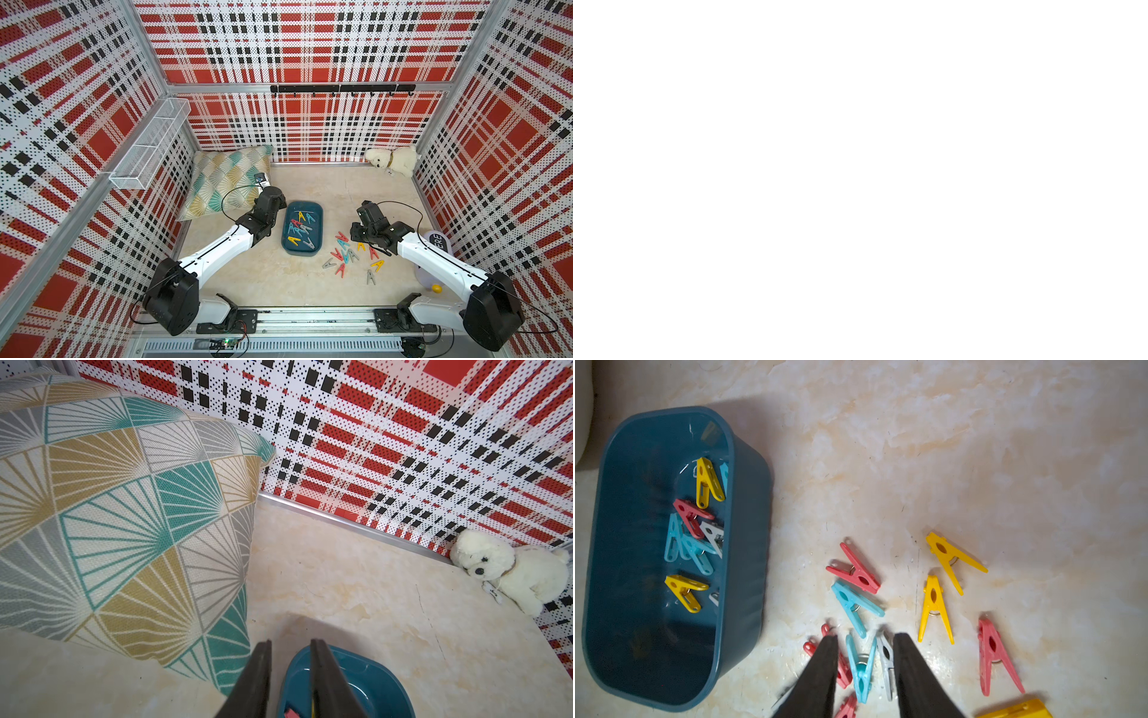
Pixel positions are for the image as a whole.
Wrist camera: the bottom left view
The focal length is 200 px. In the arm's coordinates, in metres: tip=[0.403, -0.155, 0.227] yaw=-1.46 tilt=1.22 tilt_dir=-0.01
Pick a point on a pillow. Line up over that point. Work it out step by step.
Pillow: at (124, 515)
Spot straight below the gripper: (234, 699)
Offset right in the picture ≈ -0.129 m
Offset up in the picture ≈ 0.101 m
Picture right, in the arm's axes = (cos(yaw), sin(yaw)) = (cos(-1.46), sin(-1.46)) = (0.111, -0.994)
Picture up, in the arm's axes = (-sin(yaw), cos(yaw)) = (0.994, 0.111)
Move = offset right · picture right + offset up · picture up = -0.129 · (0.111, -0.994) + 0.101 · (0.994, 0.111) = (0.086, 0.139) m
Target = tip + move = (0.403, -0.155) + (0.086, 0.139) = (0.489, -0.016) m
Length of the move = √(0.086² + 0.139²) = 0.163 m
Lined up before moving (within 0.02 m)? 0.163 ≥ 0.02, so no
